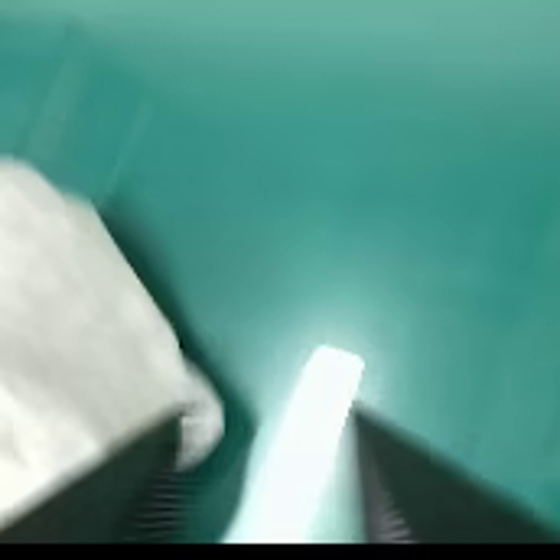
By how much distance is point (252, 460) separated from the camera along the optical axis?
440 millimetres

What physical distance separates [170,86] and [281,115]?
0.294 ft

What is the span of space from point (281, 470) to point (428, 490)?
0.32 m

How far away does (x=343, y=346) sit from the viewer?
0.44m

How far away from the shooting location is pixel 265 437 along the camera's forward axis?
441 millimetres

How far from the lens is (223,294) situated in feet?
1.55

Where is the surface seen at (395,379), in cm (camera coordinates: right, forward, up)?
(6.5, 42.8, -5.7)

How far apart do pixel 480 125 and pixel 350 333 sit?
5.58 inches

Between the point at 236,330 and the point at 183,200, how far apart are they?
99 millimetres

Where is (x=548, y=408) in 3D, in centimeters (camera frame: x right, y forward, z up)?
(13.9, 39.7, -6.7)

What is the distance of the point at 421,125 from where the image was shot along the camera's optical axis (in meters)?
0.46

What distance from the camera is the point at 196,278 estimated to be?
48.3 centimetres

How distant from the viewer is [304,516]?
42.1 cm

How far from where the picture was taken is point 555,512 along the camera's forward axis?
1.252 ft

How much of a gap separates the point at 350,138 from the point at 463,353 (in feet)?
0.50

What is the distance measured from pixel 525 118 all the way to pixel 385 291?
123 mm

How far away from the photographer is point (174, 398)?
42.8cm

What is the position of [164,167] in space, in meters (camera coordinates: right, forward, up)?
(-0.079, 0.512, 0.077)
